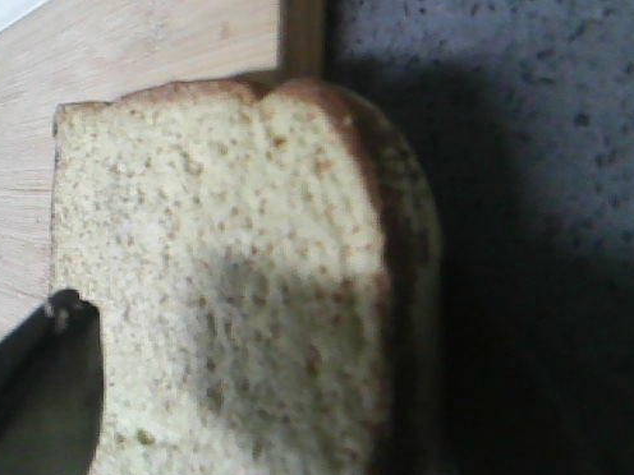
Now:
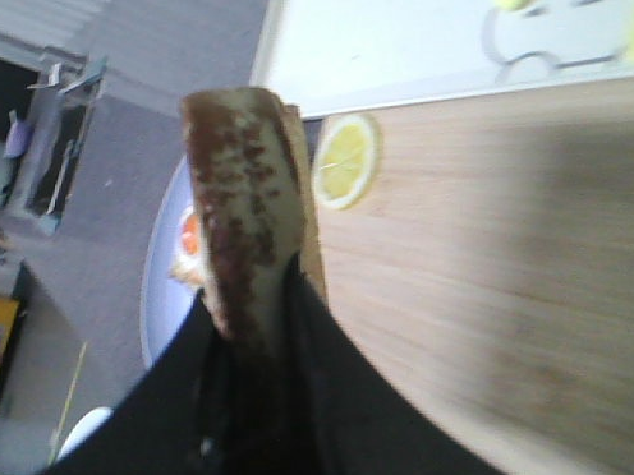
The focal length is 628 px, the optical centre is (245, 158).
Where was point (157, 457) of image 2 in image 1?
on the gripper
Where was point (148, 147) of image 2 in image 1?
out of view
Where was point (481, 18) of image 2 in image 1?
out of view
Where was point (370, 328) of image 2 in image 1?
out of view
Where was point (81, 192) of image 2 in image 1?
out of view
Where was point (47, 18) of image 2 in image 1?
out of view
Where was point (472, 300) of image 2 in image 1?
[22, 208]
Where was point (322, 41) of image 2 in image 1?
out of view
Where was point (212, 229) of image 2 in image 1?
moved
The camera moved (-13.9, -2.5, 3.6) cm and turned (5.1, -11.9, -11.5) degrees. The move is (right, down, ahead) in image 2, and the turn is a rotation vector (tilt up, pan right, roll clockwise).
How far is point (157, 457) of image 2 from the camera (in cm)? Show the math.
Same point in image 1: it moves with the camera, so can't triangulate
Estimated depth ≈ 6.4 cm
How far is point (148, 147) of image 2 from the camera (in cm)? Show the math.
Same point in image 1: out of view, so can't triangulate
Estimated depth ≈ 81.7 cm
